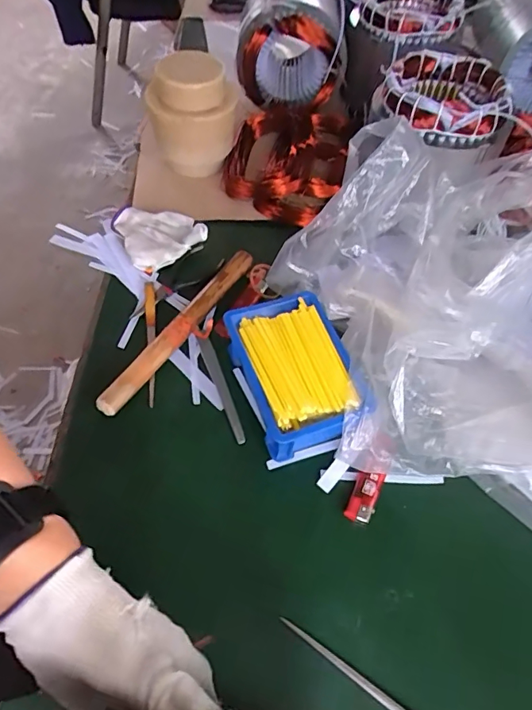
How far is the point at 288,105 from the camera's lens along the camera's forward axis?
0.735m

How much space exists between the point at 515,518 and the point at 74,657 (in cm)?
36.4

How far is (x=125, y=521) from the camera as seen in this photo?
41.0 cm

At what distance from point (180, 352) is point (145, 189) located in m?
0.328

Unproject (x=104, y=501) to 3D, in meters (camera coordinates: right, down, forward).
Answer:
(-0.140, 0.127, 0.417)

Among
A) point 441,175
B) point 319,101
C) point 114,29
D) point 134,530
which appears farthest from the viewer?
point 114,29

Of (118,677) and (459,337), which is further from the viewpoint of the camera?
(459,337)

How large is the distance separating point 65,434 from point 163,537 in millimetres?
136

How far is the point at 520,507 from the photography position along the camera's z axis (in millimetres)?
419

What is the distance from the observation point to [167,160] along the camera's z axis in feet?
2.187

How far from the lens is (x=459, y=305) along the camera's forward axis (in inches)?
18.22

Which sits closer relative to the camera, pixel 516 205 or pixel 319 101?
pixel 516 205

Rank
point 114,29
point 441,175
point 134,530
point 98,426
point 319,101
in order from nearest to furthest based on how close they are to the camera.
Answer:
point 134,530
point 98,426
point 441,175
point 319,101
point 114,29

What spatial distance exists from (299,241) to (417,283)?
12.7cm

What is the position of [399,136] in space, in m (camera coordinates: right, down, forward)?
(0.130, -0.212, 0.465)

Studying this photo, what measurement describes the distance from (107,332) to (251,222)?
0.250 metres

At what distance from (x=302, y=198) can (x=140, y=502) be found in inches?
17.35

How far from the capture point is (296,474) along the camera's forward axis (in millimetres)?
438

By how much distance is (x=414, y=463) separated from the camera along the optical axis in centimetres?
42.5

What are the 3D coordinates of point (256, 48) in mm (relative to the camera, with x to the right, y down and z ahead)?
(-13, -438, 685)

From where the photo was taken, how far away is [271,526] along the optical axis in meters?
0.417

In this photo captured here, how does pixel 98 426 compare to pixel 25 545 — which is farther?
pixel 98 426

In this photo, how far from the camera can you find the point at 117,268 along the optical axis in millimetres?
564
